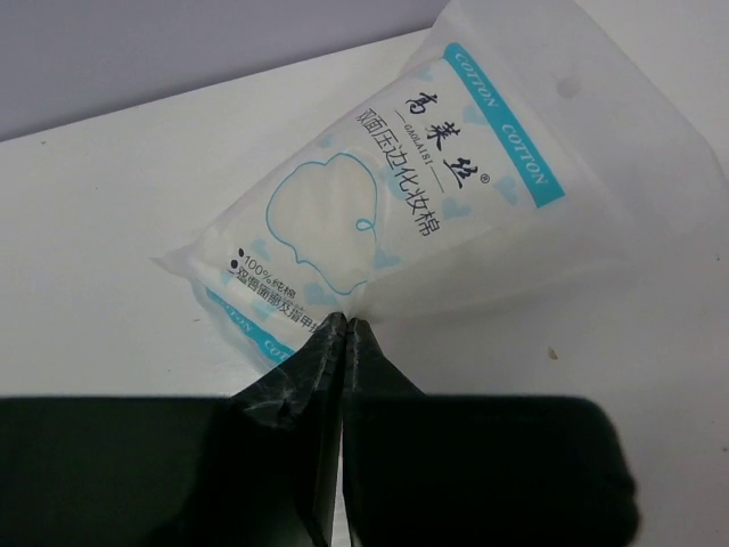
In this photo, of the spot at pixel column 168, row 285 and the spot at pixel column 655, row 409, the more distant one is the spot at pixel column 168, row 285.
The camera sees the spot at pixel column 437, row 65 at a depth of 15.8 centimetres.
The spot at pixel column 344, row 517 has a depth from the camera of 17.2 centimetres.
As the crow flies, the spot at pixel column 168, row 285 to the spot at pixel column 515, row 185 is 14.9 centimetres.
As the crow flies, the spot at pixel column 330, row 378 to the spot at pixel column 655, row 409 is 13.5 centimetres.
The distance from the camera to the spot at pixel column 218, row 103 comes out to 20.5 centimetres.
